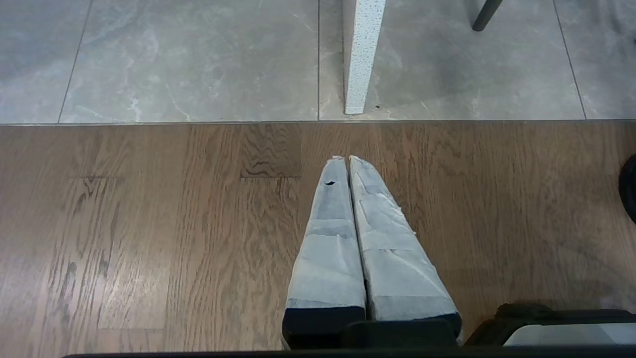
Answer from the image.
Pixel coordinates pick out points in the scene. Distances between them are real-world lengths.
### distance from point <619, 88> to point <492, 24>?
The distance is about 33.1 cm.

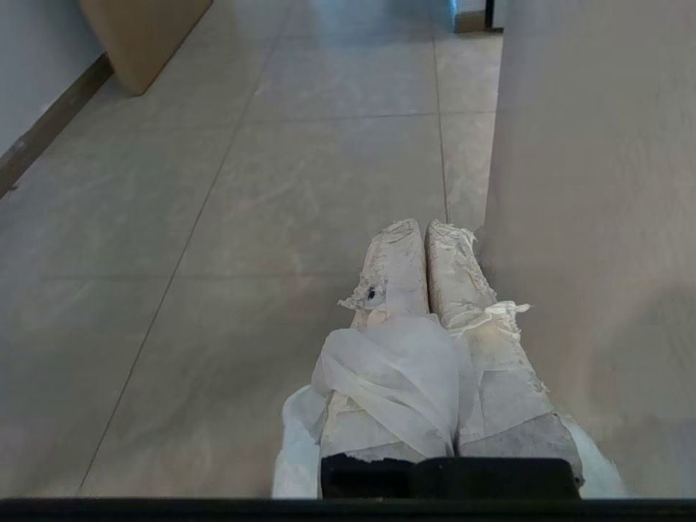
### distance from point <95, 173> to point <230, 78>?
The distance is about 59.4 cm.

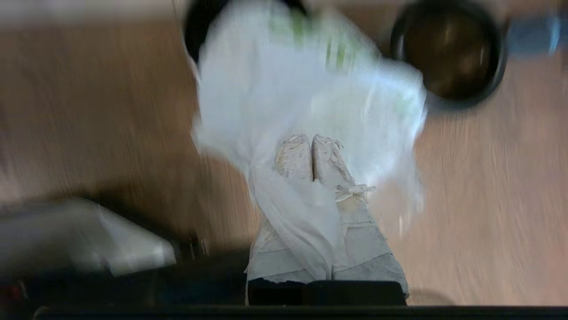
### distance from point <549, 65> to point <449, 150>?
The distance is about 42.3 cm.

